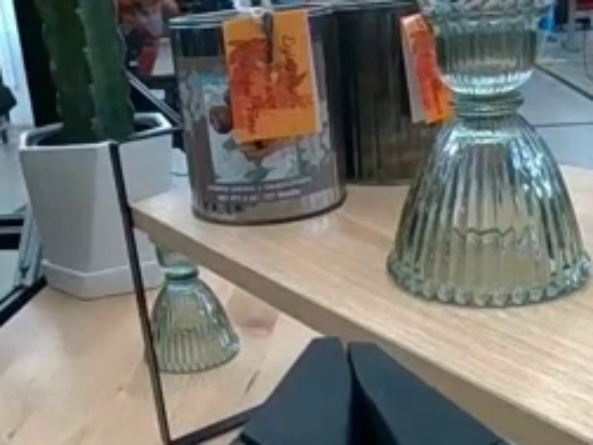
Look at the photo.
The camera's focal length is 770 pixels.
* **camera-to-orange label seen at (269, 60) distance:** 31 cm
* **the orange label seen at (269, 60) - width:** 3 cm
